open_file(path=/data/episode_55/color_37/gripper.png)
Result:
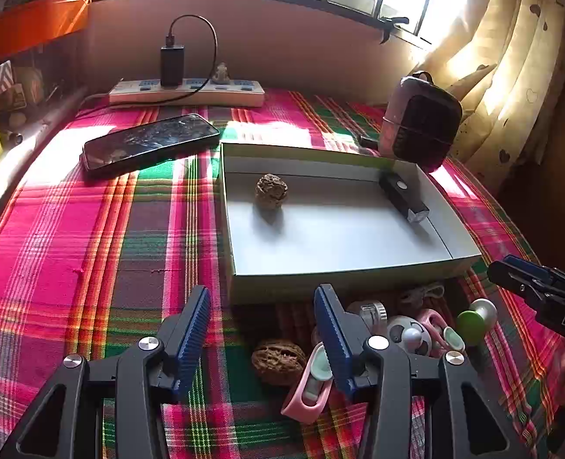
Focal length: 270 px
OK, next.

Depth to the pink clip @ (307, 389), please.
12.5cm

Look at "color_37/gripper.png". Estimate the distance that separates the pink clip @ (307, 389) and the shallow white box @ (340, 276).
7.2cm

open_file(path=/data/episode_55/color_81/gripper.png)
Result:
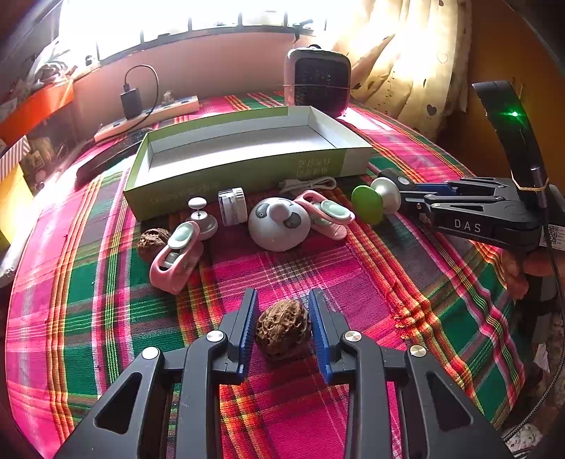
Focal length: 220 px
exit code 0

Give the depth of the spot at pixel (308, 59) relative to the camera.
26.0cm

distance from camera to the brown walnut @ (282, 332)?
9.1cm

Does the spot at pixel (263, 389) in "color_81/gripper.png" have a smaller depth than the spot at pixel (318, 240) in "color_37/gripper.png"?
Yes

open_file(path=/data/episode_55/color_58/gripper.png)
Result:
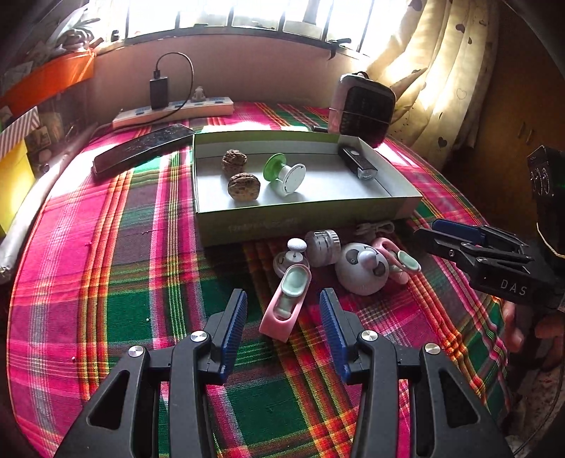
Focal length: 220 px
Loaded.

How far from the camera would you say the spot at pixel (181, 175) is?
22.0cm

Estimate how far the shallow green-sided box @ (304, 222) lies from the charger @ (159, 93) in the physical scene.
39.6cm

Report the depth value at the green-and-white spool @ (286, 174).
20.3cm

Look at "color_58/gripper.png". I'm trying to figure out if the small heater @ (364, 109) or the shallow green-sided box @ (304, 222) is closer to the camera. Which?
The shallow green-sided box

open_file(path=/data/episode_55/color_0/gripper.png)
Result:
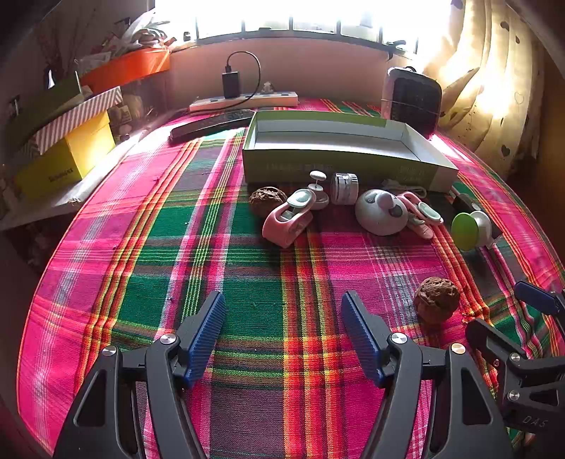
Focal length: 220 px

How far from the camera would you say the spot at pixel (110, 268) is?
13.6cm

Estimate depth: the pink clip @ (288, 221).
13.9cm

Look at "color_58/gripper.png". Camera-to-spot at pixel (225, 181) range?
21.8cm

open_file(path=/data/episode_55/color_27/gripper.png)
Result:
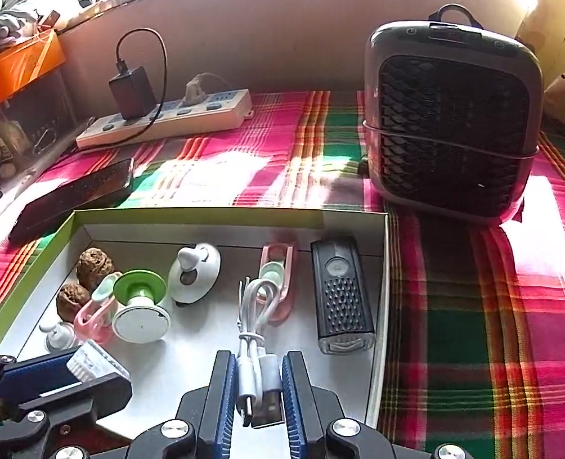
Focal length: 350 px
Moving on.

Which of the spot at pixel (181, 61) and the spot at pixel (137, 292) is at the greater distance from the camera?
The spot at pixel (181, 61)

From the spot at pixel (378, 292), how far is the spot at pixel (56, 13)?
66.4cm

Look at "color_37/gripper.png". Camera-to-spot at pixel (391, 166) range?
29.7cm

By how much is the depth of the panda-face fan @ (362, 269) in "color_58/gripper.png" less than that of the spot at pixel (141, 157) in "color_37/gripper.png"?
9.1cm

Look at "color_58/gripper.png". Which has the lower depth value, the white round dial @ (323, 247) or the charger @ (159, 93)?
The white round dial

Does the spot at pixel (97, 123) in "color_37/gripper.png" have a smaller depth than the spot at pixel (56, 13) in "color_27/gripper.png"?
Yes

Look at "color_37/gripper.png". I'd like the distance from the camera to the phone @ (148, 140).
26.0cm

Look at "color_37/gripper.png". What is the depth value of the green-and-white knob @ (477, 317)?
16.8cm

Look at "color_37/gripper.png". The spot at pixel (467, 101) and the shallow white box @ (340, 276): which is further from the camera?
The spot at pixel (467, 101)

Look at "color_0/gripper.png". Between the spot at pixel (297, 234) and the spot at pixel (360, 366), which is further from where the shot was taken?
The spot at pixel (297, 234)

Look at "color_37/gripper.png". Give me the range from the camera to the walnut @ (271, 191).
21.9cm

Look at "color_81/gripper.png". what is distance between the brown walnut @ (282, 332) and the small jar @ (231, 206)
9.4cm

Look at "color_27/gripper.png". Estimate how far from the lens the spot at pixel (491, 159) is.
18.0cm

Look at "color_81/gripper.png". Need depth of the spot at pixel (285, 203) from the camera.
15.3cm

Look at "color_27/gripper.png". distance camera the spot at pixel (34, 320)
20.5cm

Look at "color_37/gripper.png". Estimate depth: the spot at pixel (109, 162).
22.3cm

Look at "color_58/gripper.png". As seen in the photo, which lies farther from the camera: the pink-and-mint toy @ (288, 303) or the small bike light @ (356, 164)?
The small bike light

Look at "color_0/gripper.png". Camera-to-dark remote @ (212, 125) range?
30.8cm

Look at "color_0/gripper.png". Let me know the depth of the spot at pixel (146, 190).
20.9cm

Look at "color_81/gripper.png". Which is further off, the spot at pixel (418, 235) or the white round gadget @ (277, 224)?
The spot at pixel (418, 235)

